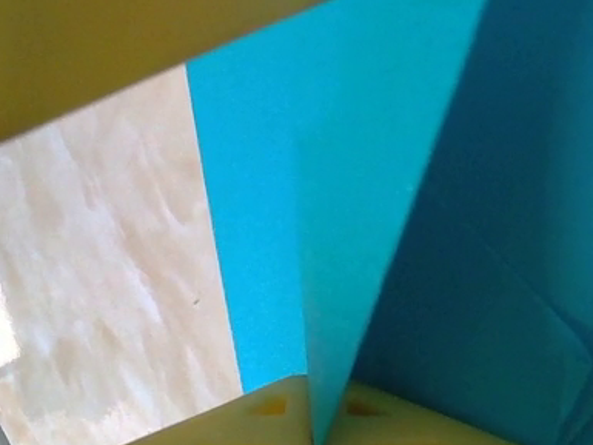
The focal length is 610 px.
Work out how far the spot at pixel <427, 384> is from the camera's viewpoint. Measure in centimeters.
I'd estimate 8.4 cm.
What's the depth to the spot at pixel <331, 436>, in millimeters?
Maybe 73 mm.
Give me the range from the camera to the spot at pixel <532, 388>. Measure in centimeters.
7.4 cm.
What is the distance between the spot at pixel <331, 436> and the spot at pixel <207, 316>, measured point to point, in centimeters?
Approximately 5.1 cm.
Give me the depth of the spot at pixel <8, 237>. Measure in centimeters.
It's roughly 18.7 cm from the lens.
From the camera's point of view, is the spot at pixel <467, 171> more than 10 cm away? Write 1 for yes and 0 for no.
0
